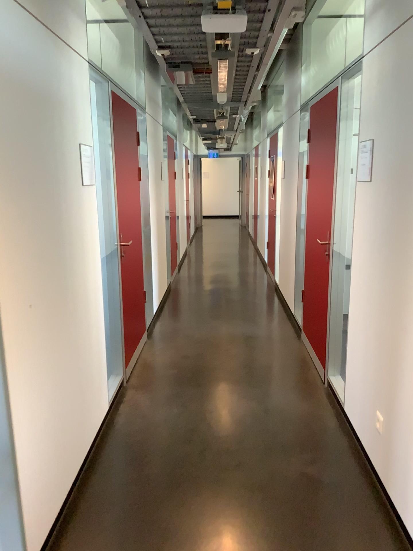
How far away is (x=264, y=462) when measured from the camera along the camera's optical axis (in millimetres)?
2486

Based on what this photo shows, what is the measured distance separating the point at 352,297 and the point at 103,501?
1.61 m

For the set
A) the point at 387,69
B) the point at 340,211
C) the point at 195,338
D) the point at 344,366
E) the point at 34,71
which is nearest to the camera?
the point at 34,71

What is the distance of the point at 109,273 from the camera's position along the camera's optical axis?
10.5 feet

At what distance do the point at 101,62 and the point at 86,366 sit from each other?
288 centimetres

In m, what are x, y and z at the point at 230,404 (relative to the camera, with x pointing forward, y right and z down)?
(3.13, 0.17, 0.92)

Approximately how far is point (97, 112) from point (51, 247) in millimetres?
1208

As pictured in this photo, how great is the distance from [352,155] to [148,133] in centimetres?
253

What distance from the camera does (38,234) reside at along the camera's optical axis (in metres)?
1.81

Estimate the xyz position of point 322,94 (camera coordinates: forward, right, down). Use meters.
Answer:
(3.48, 0.89, -1.32)

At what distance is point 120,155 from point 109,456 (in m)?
2.09

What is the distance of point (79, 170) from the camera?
2385 millimetres

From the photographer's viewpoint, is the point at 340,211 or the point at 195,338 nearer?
the point at 340,211

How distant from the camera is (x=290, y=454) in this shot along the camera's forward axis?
2.56m

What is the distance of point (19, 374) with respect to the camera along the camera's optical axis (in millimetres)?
1643

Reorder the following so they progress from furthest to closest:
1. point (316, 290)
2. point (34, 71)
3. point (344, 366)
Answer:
point (316, 290) > point (344, 366) > point (34, 71)

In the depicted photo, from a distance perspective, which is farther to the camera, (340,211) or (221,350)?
(221,350)

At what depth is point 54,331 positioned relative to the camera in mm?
1974

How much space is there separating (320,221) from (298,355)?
1.16 metres

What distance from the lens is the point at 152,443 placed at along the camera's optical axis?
106 inches

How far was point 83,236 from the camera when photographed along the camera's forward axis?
2.45 metres

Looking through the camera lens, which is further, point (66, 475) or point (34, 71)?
point (66, 475)

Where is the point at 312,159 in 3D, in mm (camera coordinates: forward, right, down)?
(3865, 894, -926)
